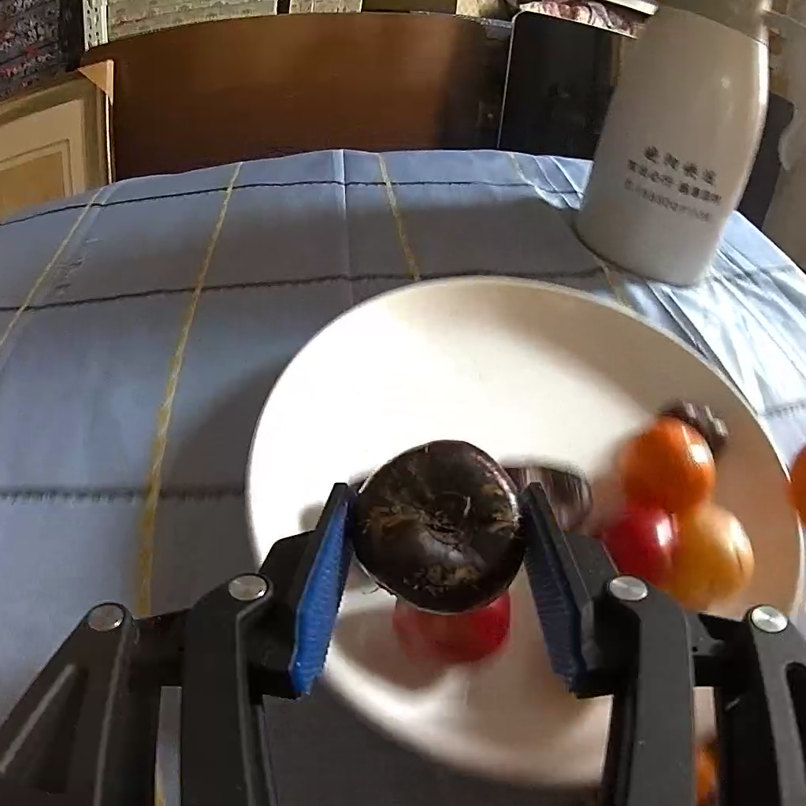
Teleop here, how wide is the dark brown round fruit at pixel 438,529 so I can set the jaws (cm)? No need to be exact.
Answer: 4
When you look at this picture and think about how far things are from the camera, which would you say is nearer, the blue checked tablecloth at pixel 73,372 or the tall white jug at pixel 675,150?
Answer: blue checked tablecloth
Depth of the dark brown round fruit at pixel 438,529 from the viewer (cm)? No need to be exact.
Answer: 11
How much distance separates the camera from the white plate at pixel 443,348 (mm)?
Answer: 270
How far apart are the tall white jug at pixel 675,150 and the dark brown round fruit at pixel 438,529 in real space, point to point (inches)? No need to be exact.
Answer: 14
